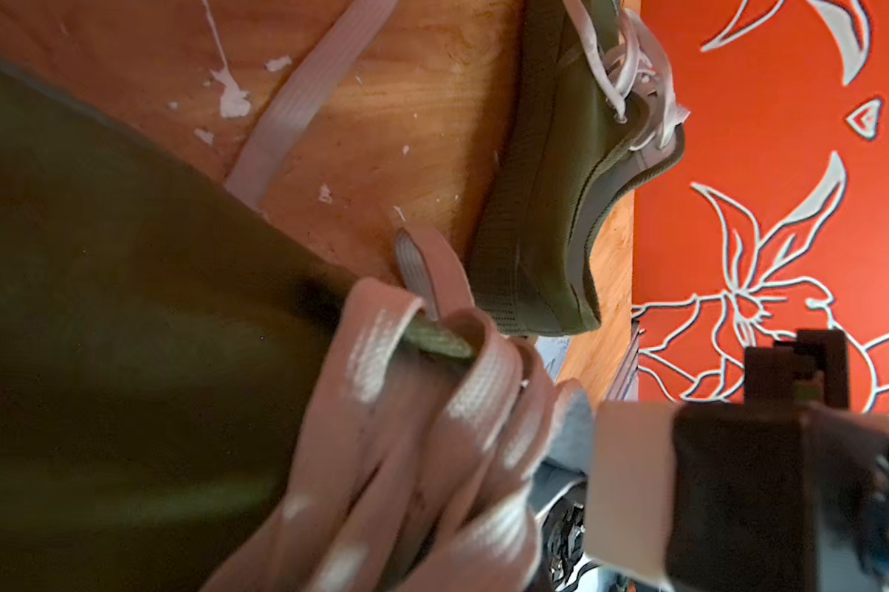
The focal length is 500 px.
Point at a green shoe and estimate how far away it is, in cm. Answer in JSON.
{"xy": [597, 136], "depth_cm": 27.5}
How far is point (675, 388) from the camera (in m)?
0.797
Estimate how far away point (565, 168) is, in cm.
26.5
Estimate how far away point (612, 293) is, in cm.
59.7
